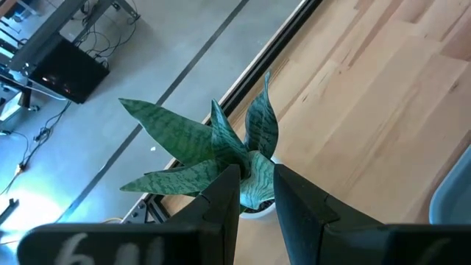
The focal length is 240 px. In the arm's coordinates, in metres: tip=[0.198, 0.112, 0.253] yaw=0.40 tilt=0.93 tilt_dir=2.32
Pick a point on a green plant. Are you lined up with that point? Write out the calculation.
Green plant: at (207, 146)
Going straight down, the gripper lands at: (327, 236)
Offset right in the image ~ -0.093 m
Offset up in the image ~ 0.078 m
Image right, in the arm's axes = (cos(yaw), sin(yaw)) = (cos(0.40), sin(0.40)) = (0.921, 0.389)
Image up, in the arm's axes = (-sin(yaw), cos(yaw)) = (-0.389, 0.921)
Move = offset right * image right + offset up * image up = -0.093 * (0.921, 0.389) + 0.078 * (-0.389, 0.921) = (-0.116, 0.036) m
New position = tip + move = (0.198, 0.112) + (-0.116, 0.036) = (0.082, 0.148) m
Distance to move = sqrt((-0.116)**2 + 0.036**2) = 0.121 m
Lined up (within 0.02 m)? 0.121 >= 0.02, so no
